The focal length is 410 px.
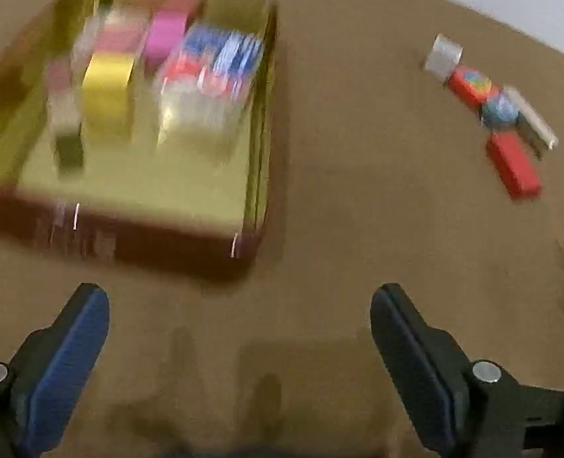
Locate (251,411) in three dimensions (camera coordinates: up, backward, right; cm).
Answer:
(-9.5, -19.6, -1.3)

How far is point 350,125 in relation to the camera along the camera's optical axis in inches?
12.64

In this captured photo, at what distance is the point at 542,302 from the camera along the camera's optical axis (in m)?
0.266

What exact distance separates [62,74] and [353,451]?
309 mm

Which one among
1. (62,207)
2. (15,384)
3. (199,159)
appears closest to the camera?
(15,384)

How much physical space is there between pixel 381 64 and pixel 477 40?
8.72 inches

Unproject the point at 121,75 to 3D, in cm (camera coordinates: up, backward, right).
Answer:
(10.5, -25.0, -11.0)

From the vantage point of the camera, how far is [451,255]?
0.272m

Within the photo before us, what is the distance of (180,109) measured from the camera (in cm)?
27.1

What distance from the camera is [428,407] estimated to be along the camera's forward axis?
0.257 feet

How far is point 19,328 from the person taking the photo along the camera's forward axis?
0.180m

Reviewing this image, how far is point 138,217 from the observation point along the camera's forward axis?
0.178 m

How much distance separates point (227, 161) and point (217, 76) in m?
0.060

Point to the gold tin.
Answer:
[257, 101]

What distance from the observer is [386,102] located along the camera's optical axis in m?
0.349

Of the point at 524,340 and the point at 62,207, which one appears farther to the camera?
the point at 524,340

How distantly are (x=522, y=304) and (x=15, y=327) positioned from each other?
0.330m

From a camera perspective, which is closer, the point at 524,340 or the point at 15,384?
the point at 15,384
